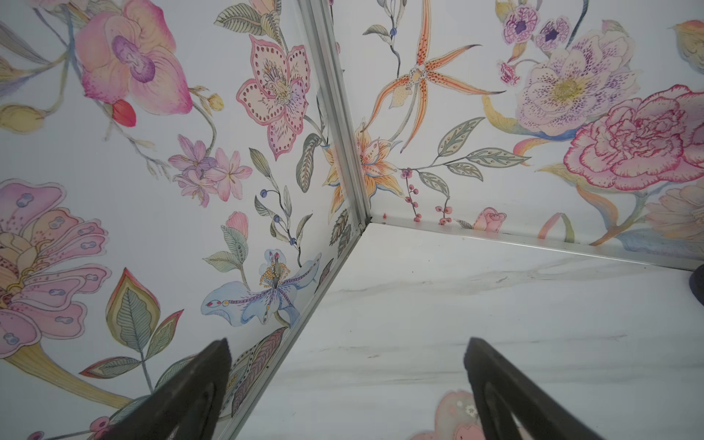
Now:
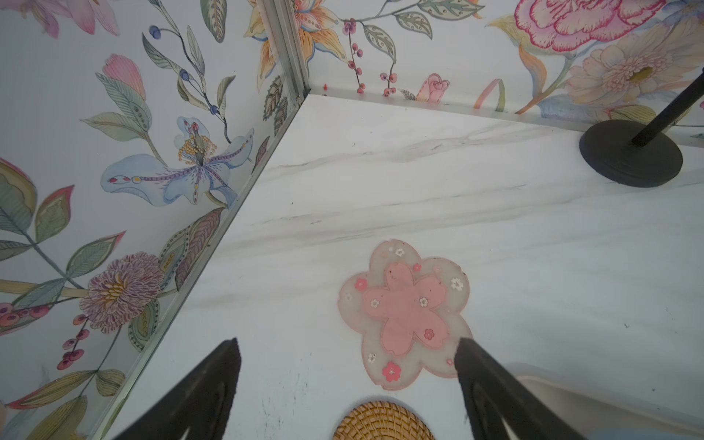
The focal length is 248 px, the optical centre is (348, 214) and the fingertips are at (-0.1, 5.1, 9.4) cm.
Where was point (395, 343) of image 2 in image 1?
out of view
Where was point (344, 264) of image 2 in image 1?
[404, 417]
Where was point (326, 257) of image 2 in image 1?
[384, 404]
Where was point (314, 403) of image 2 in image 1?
out of view
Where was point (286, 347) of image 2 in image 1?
out of view
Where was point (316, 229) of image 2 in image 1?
[373, 365]
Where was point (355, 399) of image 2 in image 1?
out of view
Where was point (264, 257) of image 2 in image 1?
[319, 392]
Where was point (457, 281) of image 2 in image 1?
out of view
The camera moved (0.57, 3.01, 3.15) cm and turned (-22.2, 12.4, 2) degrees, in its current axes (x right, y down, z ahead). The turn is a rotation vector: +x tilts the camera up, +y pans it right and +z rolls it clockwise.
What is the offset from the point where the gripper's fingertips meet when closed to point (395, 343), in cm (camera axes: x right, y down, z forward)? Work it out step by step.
Match in image 1: out of view, so can't triangulate
Depth: about 27.0 cm
Right of the camera: about 5.1 cm
Down from the camera: about 13.2 cm
From the fingertips = (right, down, depth) - fingertips = (5.1, 13.2, 27.0) - (-0.1, 5.1, 9.4) = (5.2, 8.1, 17.6) cm
Between the fingers? no
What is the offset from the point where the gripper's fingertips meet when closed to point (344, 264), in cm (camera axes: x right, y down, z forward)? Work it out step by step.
Match in image 1: (404, 417)
Lens distortion: small, but non-square pixels can throw off triangulation
Depth: about 32.0 cm
Right of the camera: about -0.5 cm
Down from the camera: about 6.1 cm
From the fingertips = (right, down, depth) - fingertips = (-0.5, 6.1, 32.0) - (-0.1, 5.1, 9.4) = (-0.4, 1.0, 22.6) cm
Between the fingers? no
